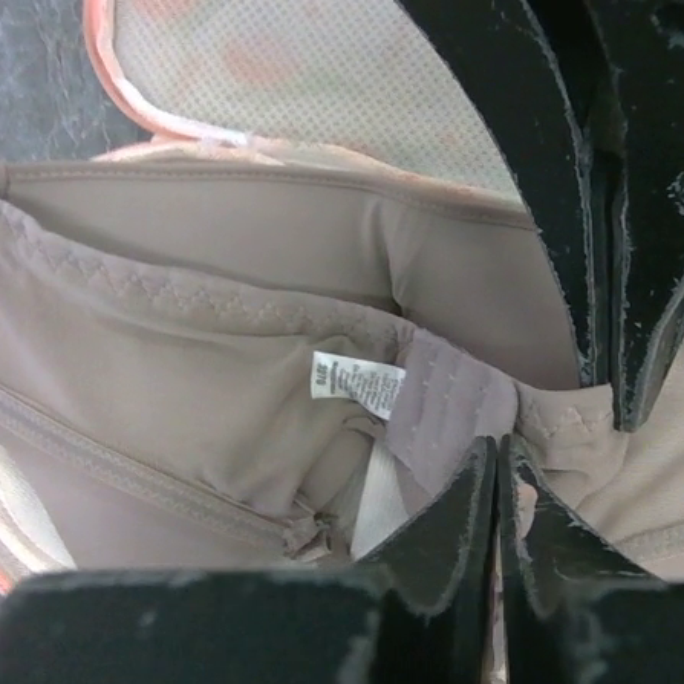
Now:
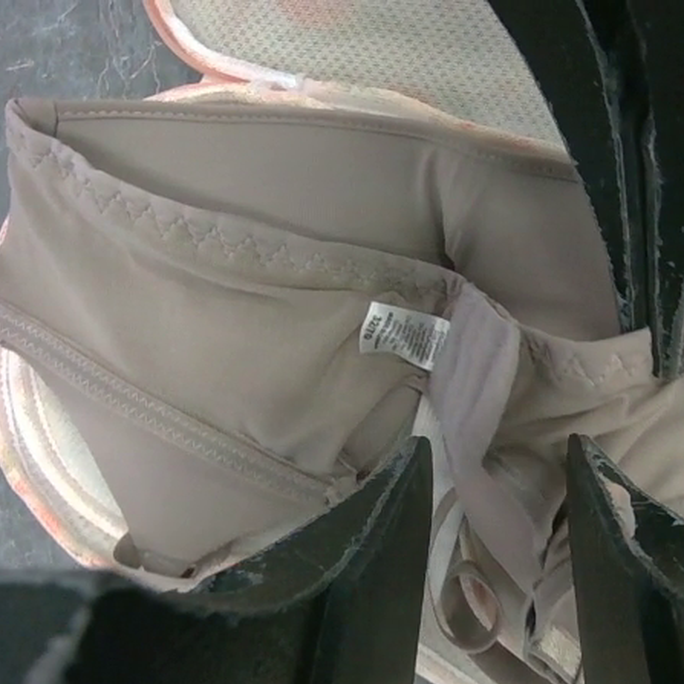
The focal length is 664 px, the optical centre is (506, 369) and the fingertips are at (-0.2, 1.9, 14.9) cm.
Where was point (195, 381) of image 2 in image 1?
[150, 431]
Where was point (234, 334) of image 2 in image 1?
[189, 383]
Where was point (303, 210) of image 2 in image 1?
[254, 261]
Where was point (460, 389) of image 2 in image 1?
[425, 435]
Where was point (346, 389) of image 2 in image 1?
[297, 433]
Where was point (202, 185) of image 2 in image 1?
[154, 242]
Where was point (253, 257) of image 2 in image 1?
[207, 309]
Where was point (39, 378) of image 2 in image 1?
out of view
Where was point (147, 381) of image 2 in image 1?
[102, 433]
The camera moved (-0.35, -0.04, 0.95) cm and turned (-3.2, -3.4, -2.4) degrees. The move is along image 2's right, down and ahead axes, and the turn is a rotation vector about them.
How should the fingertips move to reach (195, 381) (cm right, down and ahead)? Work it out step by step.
Same point in image 1: (150, 431)
Lens distortion: small
With the camera's turn undone = (150, 431) rotated by (3.2, 3.4, 2.4) degrees = (199, 379)
Disparity in x = 199 - 195 = 4 px, too small to triangulate
Depth by eye ~ 17.5 cm
Right of the camera = (x - centre x) * depth / focal length = (195 - 506) * 17.5 / 664 = -8.2 cm
Down from the camera = (y - centre y) * depth / focal length = (381 - 369) * 17.5 / 664 = 0.3 cm
From the fingertips = (right, down, depth) - fingertips = (-8.2, 0.3, 17.5) - (-0.2, 1.9, 14.9) = (-8.0, -1.6, 2.6) cm
Between the fingers? no
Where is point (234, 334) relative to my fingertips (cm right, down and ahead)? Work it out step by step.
Same point in image 1: (189, 383)
Lens distortion: small
With the camera's turn undone = (189, 383) rotated by (3.2, 3.4, 2.4) degrees = (236, 334)
Disparity in x = 236 - 234 = 2 px, too small to triangulate
Depth by eye ~ 17.3 cm
Right of the camera = (x - centre x) * depth / focal length = (234 - 506) * 17.3 / 664 = -7.1 cm
Down from the camera = (y - centre y) * depth / focal length = (334 - 369) * 17.3 / 664 = -0.9 cm
From the fingertips = (right, down, depth) - fingertips = (-7.1, -0.9, 17.3) - (-0.2, 1.9, 14.9) = (-6.9, -2.8, 2.4) cm
Between the fingers? no
